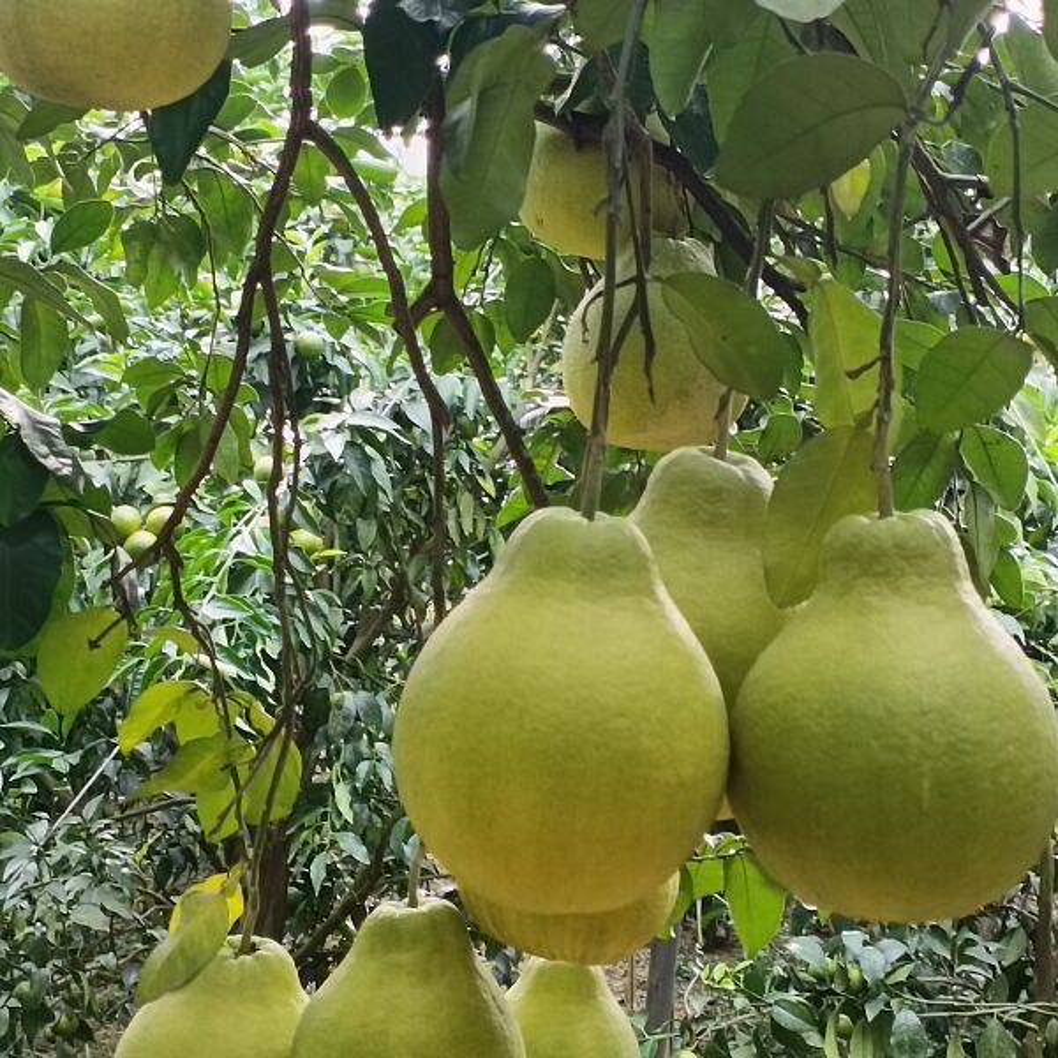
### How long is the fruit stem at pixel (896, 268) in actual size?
~23.6cm

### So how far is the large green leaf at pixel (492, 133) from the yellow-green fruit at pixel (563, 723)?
~38.8cm

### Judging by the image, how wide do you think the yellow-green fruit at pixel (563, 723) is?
~17.8cm

